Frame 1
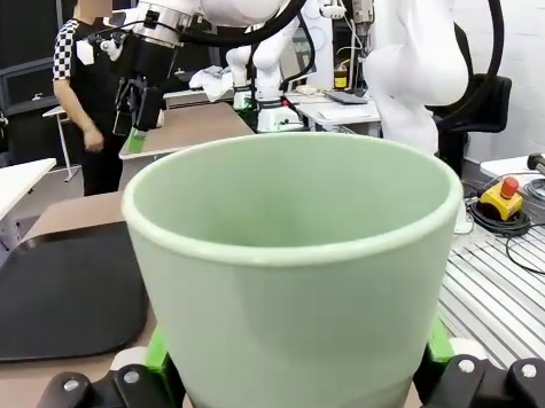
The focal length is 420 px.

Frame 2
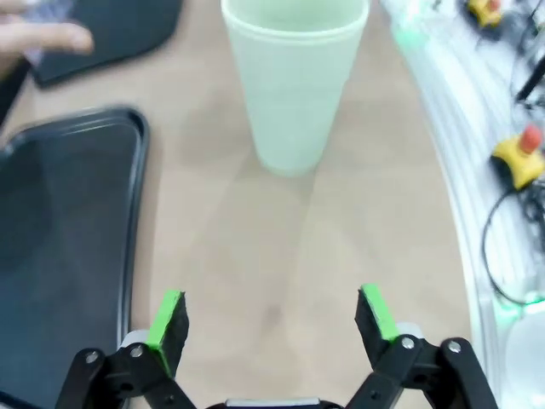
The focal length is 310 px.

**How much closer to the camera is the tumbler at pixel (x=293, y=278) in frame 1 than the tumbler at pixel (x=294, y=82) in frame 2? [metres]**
0.10 meters.

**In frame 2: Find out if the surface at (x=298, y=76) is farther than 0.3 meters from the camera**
No.

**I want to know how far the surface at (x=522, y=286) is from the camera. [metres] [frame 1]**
0.64 meters.

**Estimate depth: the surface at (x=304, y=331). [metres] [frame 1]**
0.07 meters.

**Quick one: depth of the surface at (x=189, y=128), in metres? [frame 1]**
2.01 meters.

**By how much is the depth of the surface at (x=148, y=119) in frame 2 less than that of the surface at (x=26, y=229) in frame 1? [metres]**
2.68 meters.

